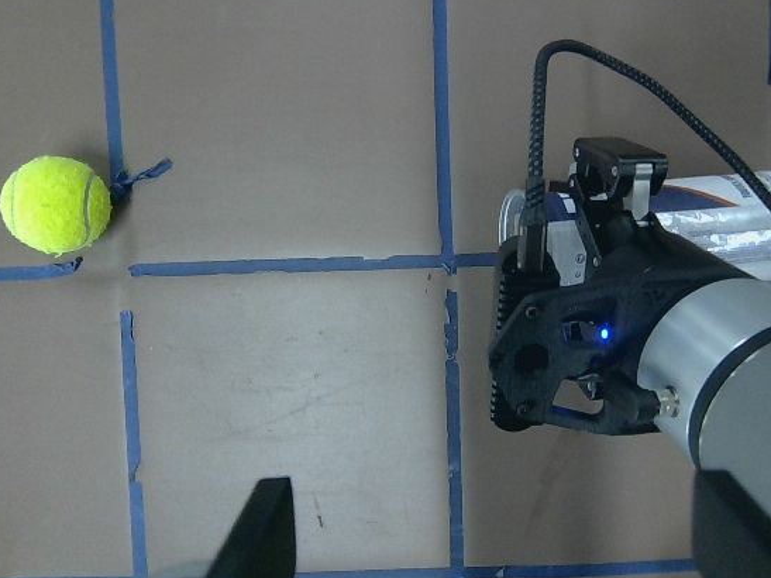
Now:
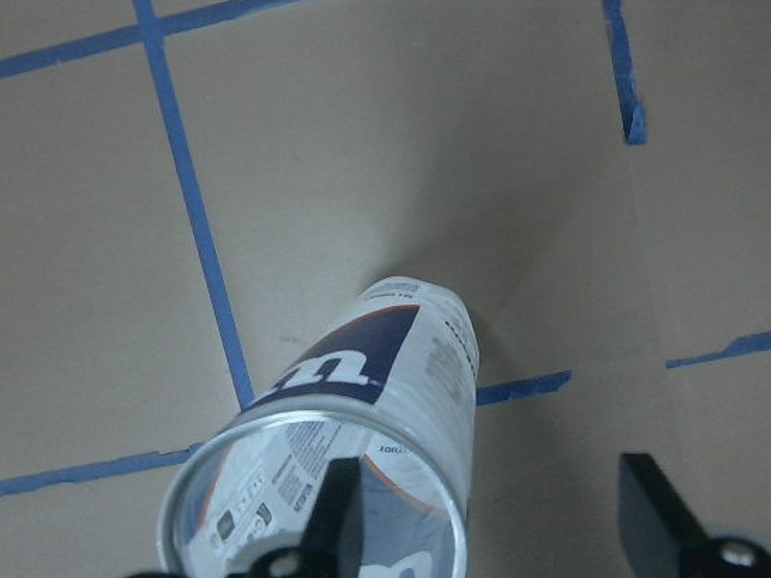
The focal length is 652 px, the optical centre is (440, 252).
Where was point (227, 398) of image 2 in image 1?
[429, 222]
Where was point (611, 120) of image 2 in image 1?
[761, 65]
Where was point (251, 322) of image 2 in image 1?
[463, 165]
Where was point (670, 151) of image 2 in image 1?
out of view
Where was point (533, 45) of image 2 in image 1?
[717, 0]
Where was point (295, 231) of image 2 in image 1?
[513, 101]
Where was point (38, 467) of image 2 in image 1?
[257, 254]
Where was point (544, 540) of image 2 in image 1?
hidden
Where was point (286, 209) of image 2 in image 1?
[510, 83]
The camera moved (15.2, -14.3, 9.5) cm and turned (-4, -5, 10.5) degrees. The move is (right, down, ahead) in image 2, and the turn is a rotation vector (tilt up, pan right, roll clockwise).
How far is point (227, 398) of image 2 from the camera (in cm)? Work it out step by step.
Match in image 1: (429, 222)
Lens distortion: small
Corrected for the turn = (429, 222) rotated by (4, 5, -10.5) degrees = (476, 174)
Shift in x = 476 - 227 = 249 px
Pixels from centre = 476 - 440 = 36 px
Depth = (focal length * move right - pixels from centre * move ahead) / shift = (652 * 15.2 - 36 * 9.5) / 249 = (9910.4 - 342) / 249 = 9568.4 / 249 = 38.4 cm
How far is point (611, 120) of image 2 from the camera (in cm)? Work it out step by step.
Match in image 1: (761, 65)
Lens distortion: small
Corrected for the turn = (761, 65) rotated by (4, 5, -10.5) degrees = (797, -61)
Shift in x = 797 - 611 = 186 px
Pixels from centre = 797 - 440 = 357 px
Depth = (focal length * move right - pixels from centre * move ahead) / shift = (652 * 15.2 - 357 * 9.5) / 186 = (9910.4 - 3391.5) / 186 = 6518.9 / 186 = 35.0 cm
